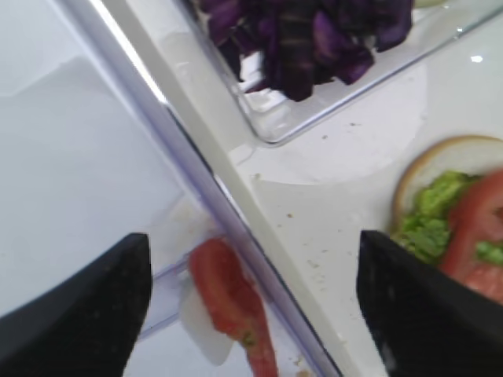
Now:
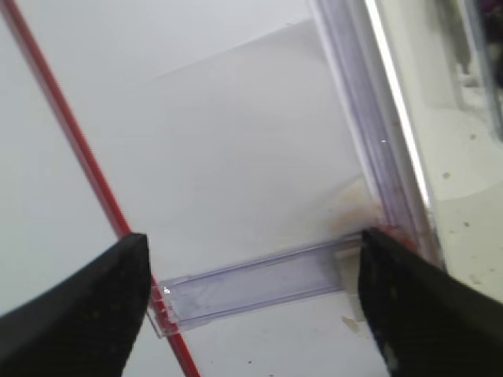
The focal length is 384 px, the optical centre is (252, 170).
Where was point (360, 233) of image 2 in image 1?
[200, 248]
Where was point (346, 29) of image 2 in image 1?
[121, 59]
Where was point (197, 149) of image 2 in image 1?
[5, 207]
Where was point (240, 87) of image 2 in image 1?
[30, 134]
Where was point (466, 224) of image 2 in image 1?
[289, 215]
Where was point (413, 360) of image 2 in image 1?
on the gripper
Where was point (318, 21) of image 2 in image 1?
[90, 55]
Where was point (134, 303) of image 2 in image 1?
on the gripper
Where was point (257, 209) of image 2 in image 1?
[90, 251]
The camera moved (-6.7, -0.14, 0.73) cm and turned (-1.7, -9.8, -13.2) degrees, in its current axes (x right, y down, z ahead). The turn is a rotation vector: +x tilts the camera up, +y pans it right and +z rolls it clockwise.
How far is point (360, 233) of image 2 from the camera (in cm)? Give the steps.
Same point in image 1: (200, 248)
Lens distortion: small
Corrected for the turn = (200, 248) rotated by (1.7, 9.8, 13.2) degrees = (251, 229)
Parallax in x = 251 − 360 = -109 px
Pixels from centre = 251 − 252 = -1 px
Depth = (focal length × move right − pixels from centre × move ahead) / parallax = (384 × (-6.7) − (-1) × 0.73) / (-109) = (-2572.8 − (-0.73)) / (-109) = -2572.07 / (-109) = 23.6 cm
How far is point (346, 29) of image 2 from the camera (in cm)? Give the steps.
Same point in image 1: (121, 59)
Lens distortion: small
Corrected for the turn = (121, 59) rotated by (1.7, 9.8, 13.2) degrees = (218, 32)
Parallax in x = 218 − 346 = -128 px
Pixels from centre = 218 − 252 = -34 px
Depth = (focal length × move right − pixels from centre × move ahead) / parallax = (384 × (-6.7) − (-34) × 0.73) / (-128) = (-2572.8 − (-24.82)) / (-128) = -2547.98 / (-128) = 19.9 cm
